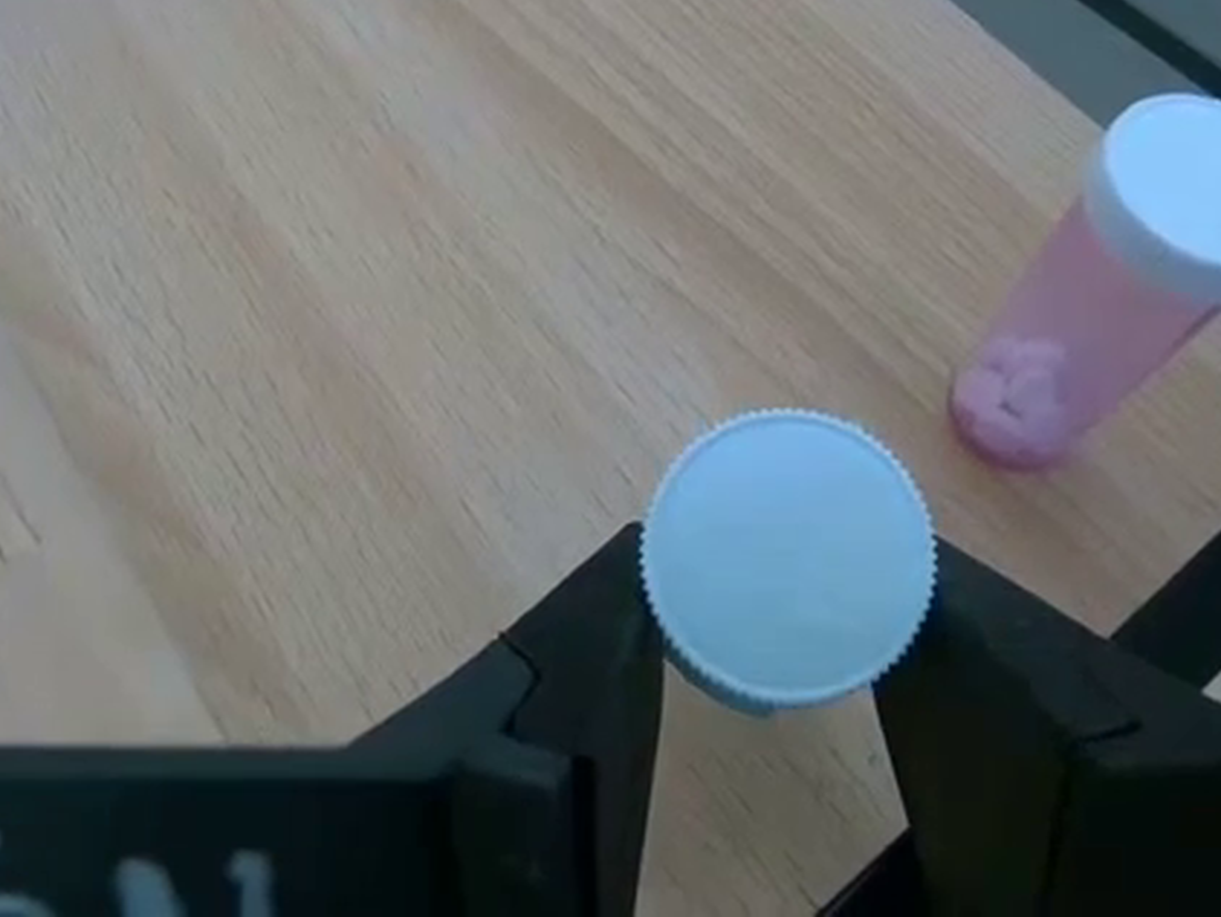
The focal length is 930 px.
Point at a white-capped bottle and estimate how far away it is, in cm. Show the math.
Location: (791, 556)
Endpoints: (727, 420), (848, 692)
Span in pixels = √((848 - 727)² + (692 - 420)²) = 298 px
Real span ≈ 2.5 cm
Depth = focal length × real span / span in pixels = 930 × 2.5 / 298 = 7.8 cm
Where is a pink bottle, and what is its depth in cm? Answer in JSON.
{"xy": [1129, 273], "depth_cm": 10.5}
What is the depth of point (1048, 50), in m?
1.58
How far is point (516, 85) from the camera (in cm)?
18.0
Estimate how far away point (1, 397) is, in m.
0.30
